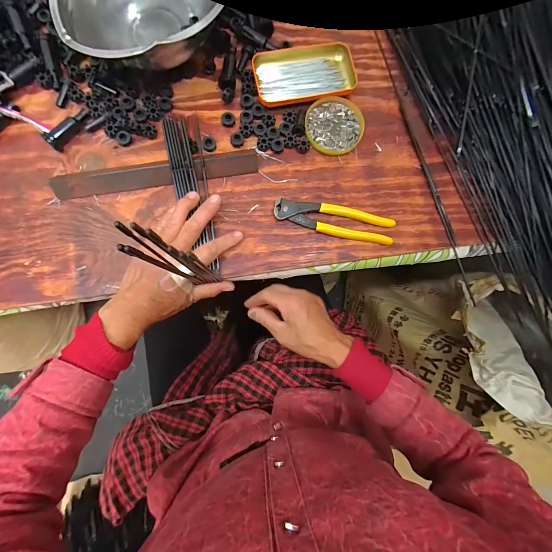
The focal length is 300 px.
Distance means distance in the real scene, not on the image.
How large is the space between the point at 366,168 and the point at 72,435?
1.546 feet

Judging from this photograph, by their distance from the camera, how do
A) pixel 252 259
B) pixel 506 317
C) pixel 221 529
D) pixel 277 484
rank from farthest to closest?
pixel 506 317 → pixel 252 259 → pixel 277 484 → pixel 221 529

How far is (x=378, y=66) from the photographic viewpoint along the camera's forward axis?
0.455 meters

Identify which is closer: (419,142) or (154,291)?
(154,291)

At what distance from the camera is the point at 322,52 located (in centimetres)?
43.9

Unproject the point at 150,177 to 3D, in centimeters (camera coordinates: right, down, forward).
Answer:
(-16.9, -13.3, 39.9)

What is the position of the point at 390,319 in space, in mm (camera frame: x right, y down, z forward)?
(322, 124, 836)

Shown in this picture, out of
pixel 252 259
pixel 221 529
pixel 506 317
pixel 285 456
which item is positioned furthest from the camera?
pixel 506 317

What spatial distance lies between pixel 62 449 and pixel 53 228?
26.8cm

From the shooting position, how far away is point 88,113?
0.403 m

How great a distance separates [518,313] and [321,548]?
2.459 ft

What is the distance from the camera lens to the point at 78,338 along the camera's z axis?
0.316 m

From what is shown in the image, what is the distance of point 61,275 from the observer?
0.379 metres

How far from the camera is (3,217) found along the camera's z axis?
15.24 inches

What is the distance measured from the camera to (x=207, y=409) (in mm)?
493

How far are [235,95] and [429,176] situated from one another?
1.001 feet

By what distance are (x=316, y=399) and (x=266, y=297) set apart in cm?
20.6

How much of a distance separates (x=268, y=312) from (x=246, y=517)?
0.731 ft

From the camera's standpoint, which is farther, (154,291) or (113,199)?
(113,199)

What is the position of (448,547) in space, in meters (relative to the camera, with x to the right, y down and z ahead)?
(0.104, 0.163, 0.178)

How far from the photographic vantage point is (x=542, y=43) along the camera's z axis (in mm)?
423

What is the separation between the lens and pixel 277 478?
26.5 centimetres

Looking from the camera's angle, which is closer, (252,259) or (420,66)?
(252,259)
